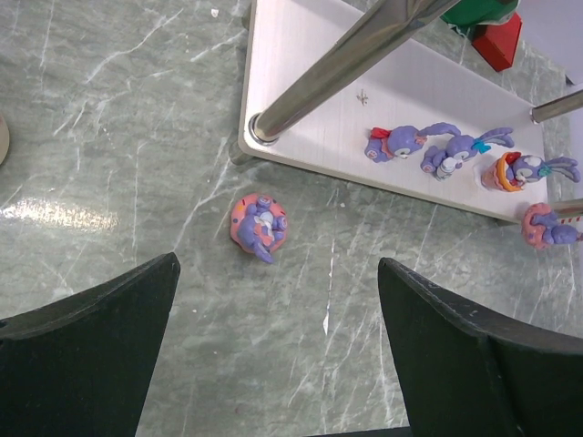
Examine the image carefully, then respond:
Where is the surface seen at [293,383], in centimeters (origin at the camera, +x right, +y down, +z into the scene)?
(0.4, 17.0, 36.9)

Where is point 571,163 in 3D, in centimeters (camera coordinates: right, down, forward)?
(30.0, -6.1, 37.6)

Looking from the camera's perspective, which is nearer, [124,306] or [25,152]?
[124,306]

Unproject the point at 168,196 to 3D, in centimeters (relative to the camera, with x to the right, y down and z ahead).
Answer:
(-11.4, -2.3, 33.5)

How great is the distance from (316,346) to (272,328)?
0.057 m

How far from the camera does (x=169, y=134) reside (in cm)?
34.3

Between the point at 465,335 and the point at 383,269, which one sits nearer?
the point at 465,335

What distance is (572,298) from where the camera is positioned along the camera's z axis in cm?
66.9

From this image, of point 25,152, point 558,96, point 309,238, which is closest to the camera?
point 25,152

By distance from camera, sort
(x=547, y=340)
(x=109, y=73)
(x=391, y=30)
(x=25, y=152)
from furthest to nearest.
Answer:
1. (x=109, y=73)
2. (x=25, y=152)
3. (x=391, y=30)
4. (x=547, y=340)

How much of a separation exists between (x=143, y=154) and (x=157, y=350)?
243mm

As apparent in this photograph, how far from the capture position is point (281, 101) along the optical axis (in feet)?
0.882

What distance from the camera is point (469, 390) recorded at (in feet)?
0.235

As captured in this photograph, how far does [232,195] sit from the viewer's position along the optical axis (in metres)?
0.366

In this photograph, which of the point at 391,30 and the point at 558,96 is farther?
the point at 558,96

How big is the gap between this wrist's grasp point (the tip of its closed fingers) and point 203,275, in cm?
20.8

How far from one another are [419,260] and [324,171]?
21.6 centimetres

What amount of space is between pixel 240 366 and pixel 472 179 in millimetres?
362

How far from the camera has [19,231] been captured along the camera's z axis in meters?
0.276

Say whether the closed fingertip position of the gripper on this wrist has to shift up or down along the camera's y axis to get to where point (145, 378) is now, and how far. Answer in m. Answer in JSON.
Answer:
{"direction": "down", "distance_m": 0.035}

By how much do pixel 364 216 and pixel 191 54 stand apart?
269mm

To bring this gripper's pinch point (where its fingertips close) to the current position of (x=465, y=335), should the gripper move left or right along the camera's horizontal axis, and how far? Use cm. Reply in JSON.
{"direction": "right", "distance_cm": 4.2}

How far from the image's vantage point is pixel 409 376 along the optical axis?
10.8 cm

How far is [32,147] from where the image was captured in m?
0.287

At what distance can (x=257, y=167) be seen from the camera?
1.258ft

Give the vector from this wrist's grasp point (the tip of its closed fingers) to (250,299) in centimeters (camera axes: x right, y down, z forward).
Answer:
(-3.4, 6.1, 21.0)

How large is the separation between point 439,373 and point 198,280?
0.280m
